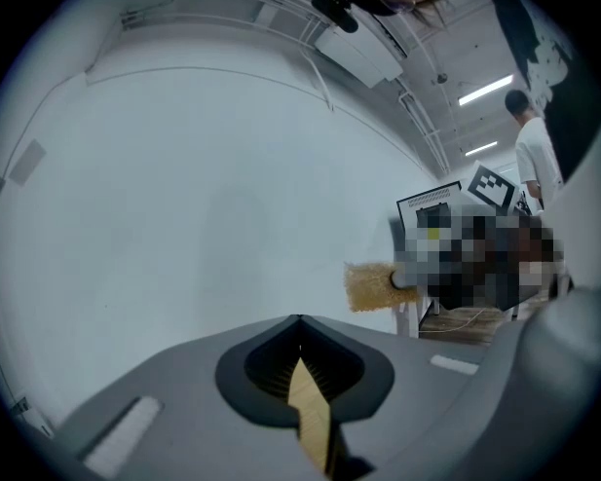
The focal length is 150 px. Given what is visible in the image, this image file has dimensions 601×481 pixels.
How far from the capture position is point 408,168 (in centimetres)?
150.9

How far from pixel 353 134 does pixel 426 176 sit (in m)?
2.23

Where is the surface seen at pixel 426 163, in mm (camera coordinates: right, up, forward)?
(2736, 1697, 2436)

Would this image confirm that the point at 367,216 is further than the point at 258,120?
Yes

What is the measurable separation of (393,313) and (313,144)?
1112 mm

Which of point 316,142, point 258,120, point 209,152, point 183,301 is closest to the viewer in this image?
point 183,301

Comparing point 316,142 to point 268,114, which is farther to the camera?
point 316,142

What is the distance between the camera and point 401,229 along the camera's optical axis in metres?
1.04

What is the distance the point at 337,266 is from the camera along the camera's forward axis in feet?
2.06

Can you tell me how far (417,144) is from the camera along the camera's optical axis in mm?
2400

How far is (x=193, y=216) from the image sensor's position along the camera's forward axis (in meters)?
0.38

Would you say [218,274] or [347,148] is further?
[347,148]

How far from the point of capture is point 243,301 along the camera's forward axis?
0.41m

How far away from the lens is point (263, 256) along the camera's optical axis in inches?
18.56

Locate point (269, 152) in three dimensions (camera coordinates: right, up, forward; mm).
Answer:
(-126, 362, 545)

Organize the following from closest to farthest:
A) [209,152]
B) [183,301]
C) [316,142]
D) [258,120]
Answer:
[183,301], [209,152], [258,120], [316,142]

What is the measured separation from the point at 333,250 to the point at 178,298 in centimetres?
58.3

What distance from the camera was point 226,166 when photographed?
449mm

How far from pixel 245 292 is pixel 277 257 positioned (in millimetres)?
154

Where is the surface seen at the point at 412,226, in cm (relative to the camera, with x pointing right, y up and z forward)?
(69.5, 9.0, 79.0)

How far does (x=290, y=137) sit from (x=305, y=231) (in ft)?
1.50

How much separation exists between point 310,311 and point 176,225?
53.2 centimetres

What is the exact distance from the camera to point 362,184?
33.22 inches
